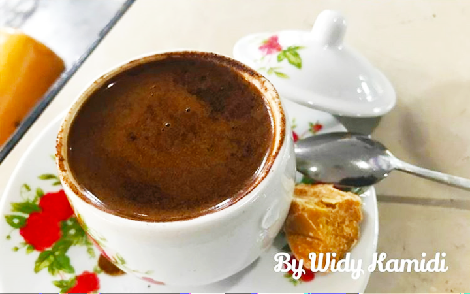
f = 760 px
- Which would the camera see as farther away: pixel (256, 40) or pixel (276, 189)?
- Pixel (256, 40) is farther.
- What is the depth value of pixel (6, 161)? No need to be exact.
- I'd say 325 millimeters.
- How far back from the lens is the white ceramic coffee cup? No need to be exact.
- Close to 236 millimeters.
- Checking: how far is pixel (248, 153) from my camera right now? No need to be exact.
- Roughly 256 millimeters.
